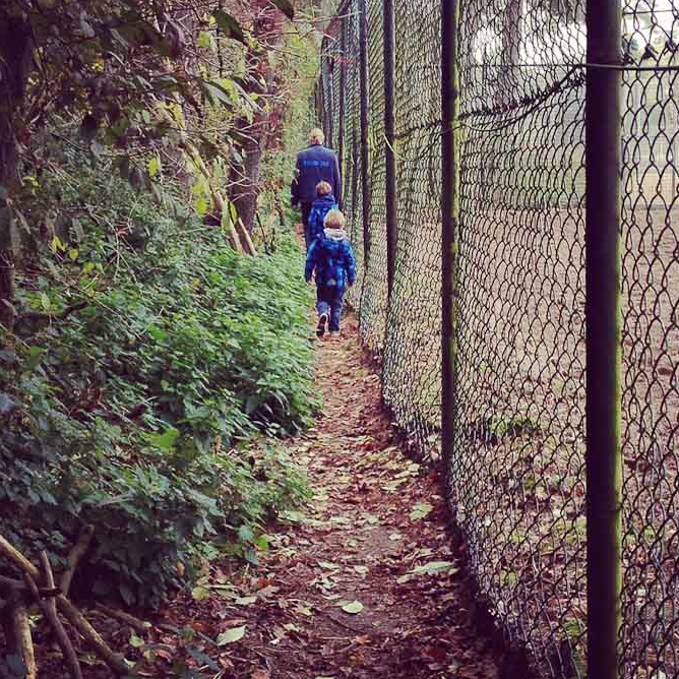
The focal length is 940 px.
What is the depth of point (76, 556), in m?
3.527
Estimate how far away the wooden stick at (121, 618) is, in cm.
343.9
